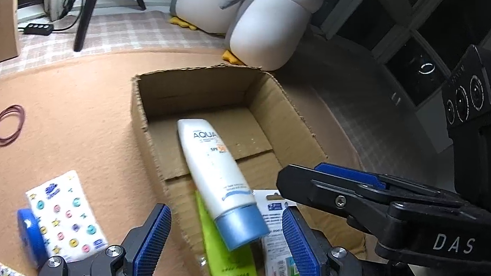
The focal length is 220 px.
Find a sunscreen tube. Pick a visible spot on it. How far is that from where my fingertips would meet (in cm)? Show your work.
Where the fingertips would meet: at (226, 206), depth ≈ 13.1 cm
Sunscreen tube: at (226, 193), depth ≈ 17.9 cm
Forward = object depth − fingertip depth = 17.9 − 13.1 = 4.8 cm
Right of the fingertips ≈ 0.0 cm
Down from the fingertips ≈ 0.2 cm
Distance = √(forward² + right² + down²) = √(4.8² + 0.0² + 0.2²) = 4.8 cm
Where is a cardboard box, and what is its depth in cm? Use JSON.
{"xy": [246, 105], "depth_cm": 30.2}
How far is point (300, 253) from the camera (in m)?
0.082
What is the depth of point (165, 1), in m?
0.389
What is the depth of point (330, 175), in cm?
9.8
